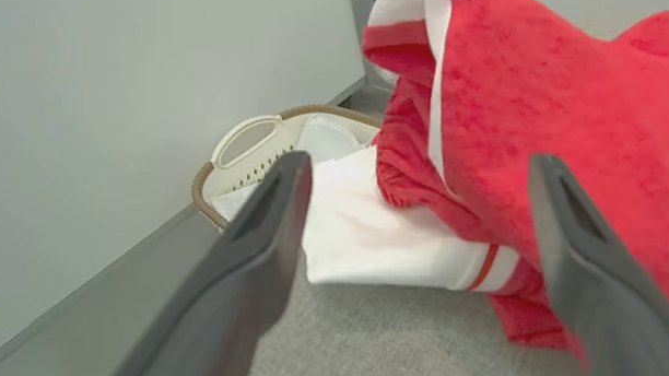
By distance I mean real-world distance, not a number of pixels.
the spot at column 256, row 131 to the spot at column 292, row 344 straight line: 57 cm.
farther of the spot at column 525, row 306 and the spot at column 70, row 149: The spot at column 70, row 149.
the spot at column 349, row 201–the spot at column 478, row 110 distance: 10 cm.
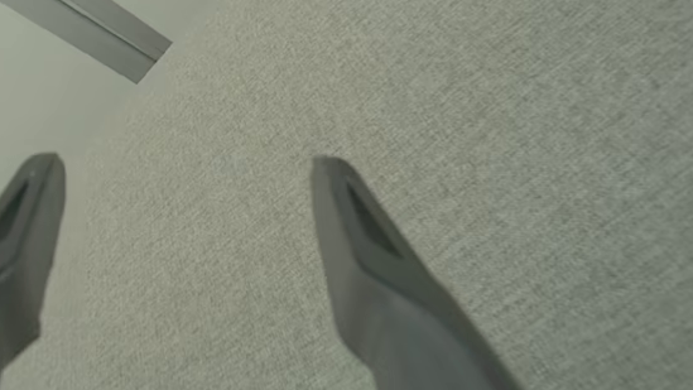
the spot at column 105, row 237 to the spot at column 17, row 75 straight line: 46 cm.
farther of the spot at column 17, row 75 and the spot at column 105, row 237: The spot at column 17, row 75.
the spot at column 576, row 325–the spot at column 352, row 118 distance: 11 cm.
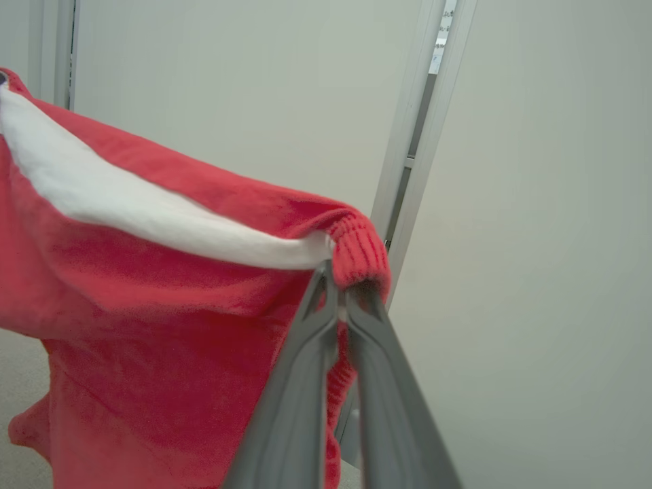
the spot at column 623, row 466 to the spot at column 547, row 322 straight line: 26 cm.
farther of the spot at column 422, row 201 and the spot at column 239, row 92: The spot at column 239, row 92.
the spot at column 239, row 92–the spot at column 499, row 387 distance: 78 cm.
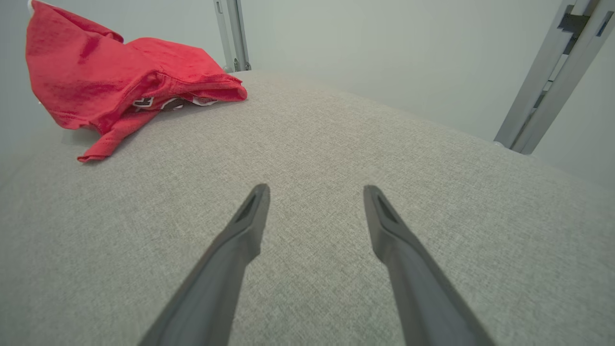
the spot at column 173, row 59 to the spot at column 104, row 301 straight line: 30 cm.
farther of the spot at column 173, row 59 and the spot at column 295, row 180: The spot at column 173, row 59.
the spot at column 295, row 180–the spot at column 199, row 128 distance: 16 cm.
